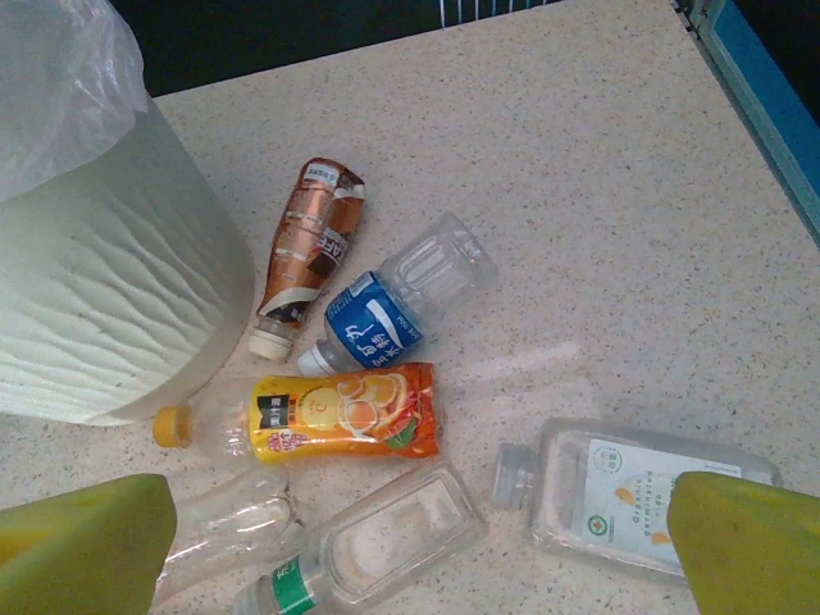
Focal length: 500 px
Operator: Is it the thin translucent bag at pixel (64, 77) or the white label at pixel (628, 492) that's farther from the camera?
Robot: The farther one is the white label.
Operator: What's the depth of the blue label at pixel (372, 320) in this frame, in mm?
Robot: 348 millimeters from the camera.
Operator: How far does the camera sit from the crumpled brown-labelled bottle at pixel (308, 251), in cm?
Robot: Estimated at 38.8 centimeters.
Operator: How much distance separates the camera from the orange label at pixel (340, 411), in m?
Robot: Approximately 0.325 meters.
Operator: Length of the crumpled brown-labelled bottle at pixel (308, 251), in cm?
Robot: close to 16.3 centimeters
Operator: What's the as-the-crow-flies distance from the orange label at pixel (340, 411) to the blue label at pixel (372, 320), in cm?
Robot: That's roughly 6.6 centimeters.
